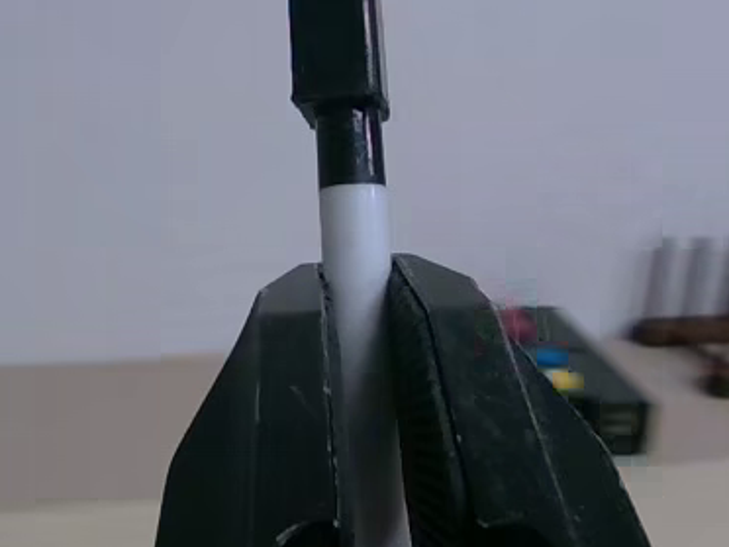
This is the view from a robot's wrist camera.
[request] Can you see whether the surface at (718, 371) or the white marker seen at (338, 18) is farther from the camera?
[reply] surface at (718, 371)
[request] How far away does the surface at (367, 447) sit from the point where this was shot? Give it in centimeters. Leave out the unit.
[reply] 9.0
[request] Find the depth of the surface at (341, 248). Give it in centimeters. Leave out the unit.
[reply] 9.6
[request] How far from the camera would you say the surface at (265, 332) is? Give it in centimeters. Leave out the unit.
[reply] 7.8
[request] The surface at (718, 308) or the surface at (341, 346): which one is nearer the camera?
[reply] surface at (341, 346)
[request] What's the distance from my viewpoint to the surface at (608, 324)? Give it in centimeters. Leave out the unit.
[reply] 74.9
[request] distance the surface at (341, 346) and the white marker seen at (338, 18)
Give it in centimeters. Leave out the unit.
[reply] 4.2
